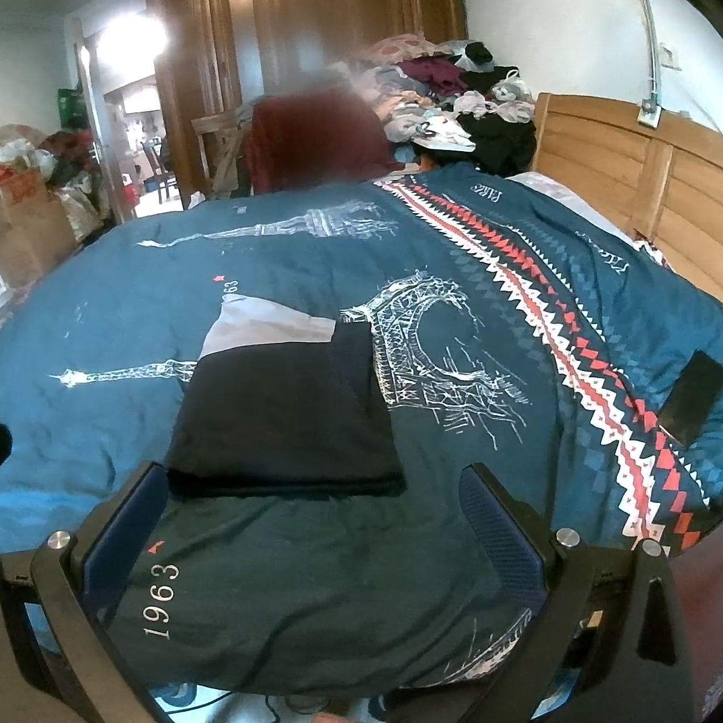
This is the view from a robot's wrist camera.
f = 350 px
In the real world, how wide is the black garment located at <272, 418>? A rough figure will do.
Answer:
26 cm
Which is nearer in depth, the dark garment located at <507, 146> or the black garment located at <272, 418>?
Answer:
The black garment
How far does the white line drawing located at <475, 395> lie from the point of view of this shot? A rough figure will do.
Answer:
41 cm
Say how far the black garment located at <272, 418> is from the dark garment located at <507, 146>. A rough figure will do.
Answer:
143 cm
